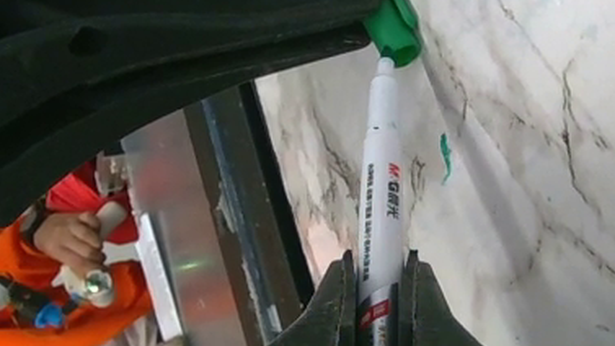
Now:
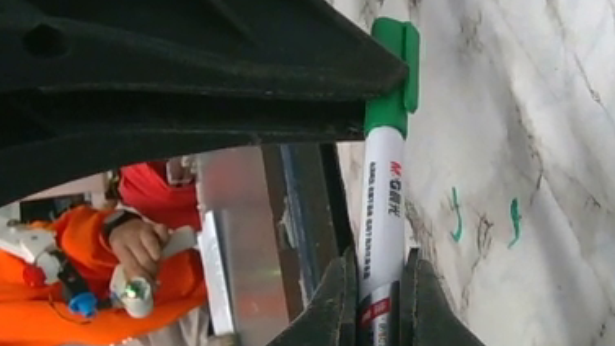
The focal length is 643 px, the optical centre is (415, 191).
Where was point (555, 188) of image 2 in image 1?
[480, 114]
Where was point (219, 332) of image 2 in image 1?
[168, 337]
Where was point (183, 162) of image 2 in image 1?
[112, 168]
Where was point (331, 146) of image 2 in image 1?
[261, 122]
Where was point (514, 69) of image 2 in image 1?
[430, 3]
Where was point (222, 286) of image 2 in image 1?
[166, 289]
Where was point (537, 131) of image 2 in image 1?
[457, 61]
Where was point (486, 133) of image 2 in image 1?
[410, 73]
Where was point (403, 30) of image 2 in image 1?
moved
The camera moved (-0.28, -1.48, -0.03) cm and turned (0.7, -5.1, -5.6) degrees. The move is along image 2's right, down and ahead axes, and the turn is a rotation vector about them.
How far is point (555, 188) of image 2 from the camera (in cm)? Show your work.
In image 1: (480, 114)
Lens distortion: small
With the camera's turn undone = (480, 114) rotated by (-0.7, 5.1, 5.6) degrees = (545, 131)
Shift in y = 131 - 188 = -57 px
Pixels from centre = 131 - 191 = -60 px
Depth = (focal length × move down - pixels from centre × move ahead) / shift = (643 × (-1.48) - (-60) × (-0.03)) / (-57) = (-951.64 - 1.8) / (-57) = -953.44 / (-57) = 16.7 cm
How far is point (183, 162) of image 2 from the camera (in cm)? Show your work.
In image 1: (112, 168)
Lens distortion: small
With the camera's turn undone = (112, 168) rotated by (-0.7, 5.1, 5.6) degrees = (182, 151)
Shift in y = 151 - 162 = -11 px
Pixels from centre = 151 - 191 = -40 px
Depth = (focal length × move down - pixels from centre × move ahead) / shift = (643 × (-1.48) - (-40) × (-0.03)) / (-11) = (-951.64 - 1.2) / (-11) = -952.84 / (-11) = 86.6 cm
